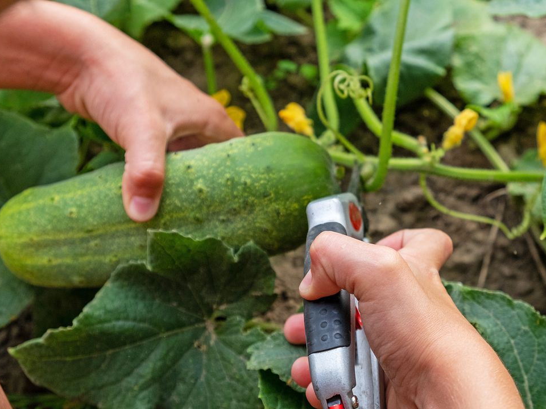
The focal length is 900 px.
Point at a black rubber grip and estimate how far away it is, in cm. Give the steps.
Pixel: (325, 309)
Endpoints: (321, 225), (328, 349)
Apparent span = sqrt((328 - 321)^2 + (349 - 225)^2) = 124 px
Real span: about 6.4 cm
Depth = focal length * real span / apparent span = 900 * 6.4 / 124 = 46.5 cm
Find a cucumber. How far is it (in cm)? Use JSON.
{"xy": [187, 205], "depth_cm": 57.3}
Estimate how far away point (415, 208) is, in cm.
72.2
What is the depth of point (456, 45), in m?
0.750
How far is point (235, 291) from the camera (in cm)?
56.1
